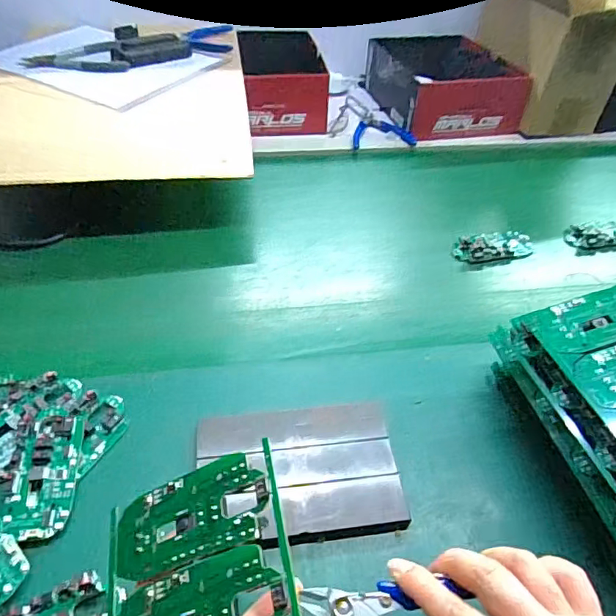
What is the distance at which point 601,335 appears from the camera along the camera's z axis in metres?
0.366

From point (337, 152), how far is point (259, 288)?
0.318 m

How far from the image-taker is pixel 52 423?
1.292ft

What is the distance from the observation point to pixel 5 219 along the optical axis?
0.650m

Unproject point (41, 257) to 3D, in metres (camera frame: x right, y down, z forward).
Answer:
(-0.280, -0.054, 0.536)

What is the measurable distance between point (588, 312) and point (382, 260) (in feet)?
0.808

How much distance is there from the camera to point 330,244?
0.607 meters

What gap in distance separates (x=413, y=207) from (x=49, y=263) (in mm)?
447

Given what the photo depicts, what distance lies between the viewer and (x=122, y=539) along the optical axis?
0.283 meters

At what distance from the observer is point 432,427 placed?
0.423 m

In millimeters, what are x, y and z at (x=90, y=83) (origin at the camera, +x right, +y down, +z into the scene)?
(-280, -289, 656)

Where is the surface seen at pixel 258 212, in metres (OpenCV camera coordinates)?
(-0.063, -0.121, 0.645)

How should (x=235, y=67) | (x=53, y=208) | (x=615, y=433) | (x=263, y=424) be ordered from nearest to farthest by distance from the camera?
(x=615, y=433) < (x=263, y=424) < (x=53, y=208) < (x=235, y=67)

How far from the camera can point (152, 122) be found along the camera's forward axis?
2.023 ft

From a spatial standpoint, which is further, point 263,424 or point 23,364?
point 23,364

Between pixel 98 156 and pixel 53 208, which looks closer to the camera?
pixel 98 156

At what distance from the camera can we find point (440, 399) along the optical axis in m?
0.441

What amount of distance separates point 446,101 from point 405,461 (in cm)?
54.5

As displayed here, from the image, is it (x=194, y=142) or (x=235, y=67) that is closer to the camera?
(x=194, y=142)

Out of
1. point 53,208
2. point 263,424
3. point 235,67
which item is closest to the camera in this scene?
point 263,424

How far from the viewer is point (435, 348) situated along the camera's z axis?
0.481 meters

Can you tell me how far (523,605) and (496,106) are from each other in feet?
2.309

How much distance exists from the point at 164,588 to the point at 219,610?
0.120 ft
